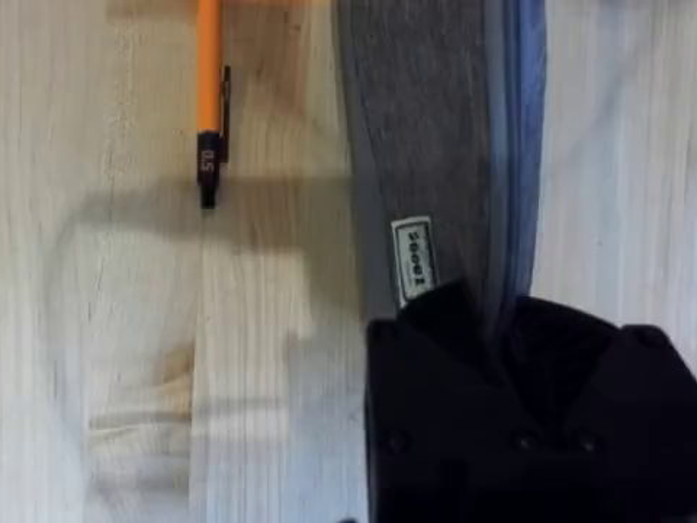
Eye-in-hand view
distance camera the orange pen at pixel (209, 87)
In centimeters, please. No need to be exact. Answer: Somewhere near 24 cm.
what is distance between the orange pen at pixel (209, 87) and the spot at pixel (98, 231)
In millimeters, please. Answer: ~84 mm
